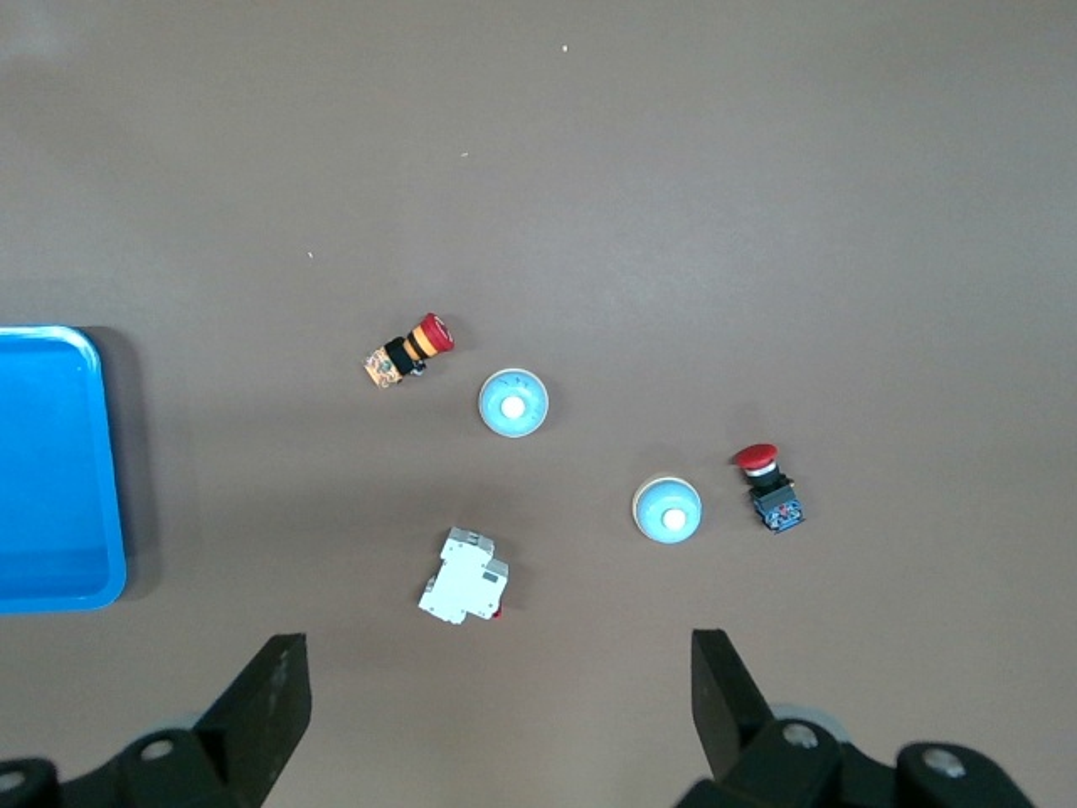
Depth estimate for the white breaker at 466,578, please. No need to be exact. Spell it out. Five hundred ninety-six millimetres
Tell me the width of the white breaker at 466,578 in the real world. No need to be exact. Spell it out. Sixty-two millimetres
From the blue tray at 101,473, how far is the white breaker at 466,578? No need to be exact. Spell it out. Three hundred forty-one millimetres
